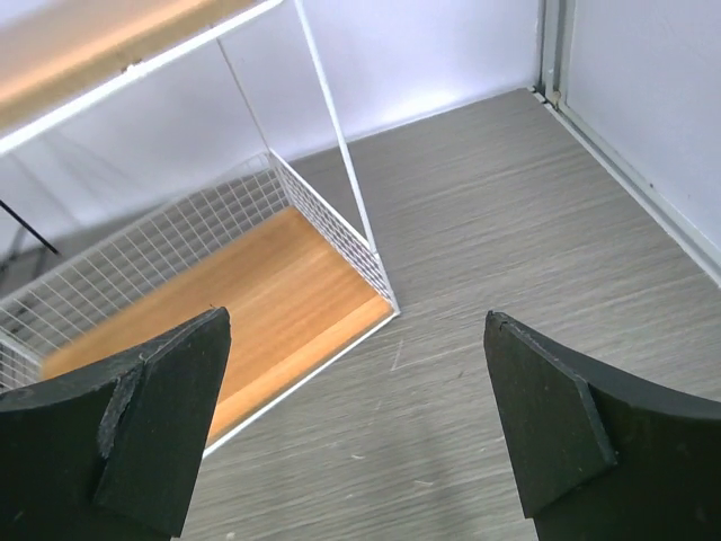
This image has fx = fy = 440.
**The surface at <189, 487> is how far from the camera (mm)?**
~117 millimeters

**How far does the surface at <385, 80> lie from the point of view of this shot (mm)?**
~527 millimeters

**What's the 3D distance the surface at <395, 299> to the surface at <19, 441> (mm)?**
~292 millimeters

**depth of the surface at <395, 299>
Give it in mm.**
~343 millimeters

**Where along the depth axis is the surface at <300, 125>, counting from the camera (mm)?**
~549 millimeters

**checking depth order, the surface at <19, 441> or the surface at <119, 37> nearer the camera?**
the surface at <19, 441>

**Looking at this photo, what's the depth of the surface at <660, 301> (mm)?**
~315 millimeters

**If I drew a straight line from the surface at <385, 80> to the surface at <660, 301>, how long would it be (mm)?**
~377 millimeters

